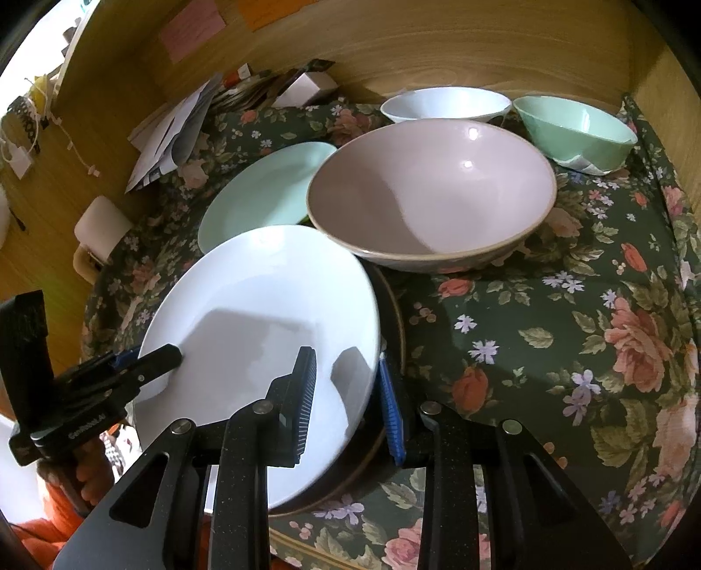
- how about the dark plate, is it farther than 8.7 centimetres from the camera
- Yes.
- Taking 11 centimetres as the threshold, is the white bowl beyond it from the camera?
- Yes.
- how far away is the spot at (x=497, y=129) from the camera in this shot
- In camera coordinates, the spot at (x=497, y=129) has a depth of 15.2 centimetres.
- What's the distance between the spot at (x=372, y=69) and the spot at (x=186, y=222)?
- The segment joining the spot at (x=372, y=69) and the spot at (x=186, y=222) has a length of 34.7 centimetres.
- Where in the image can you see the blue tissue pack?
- This image doesn't seem to have a blue tissue pack in it.
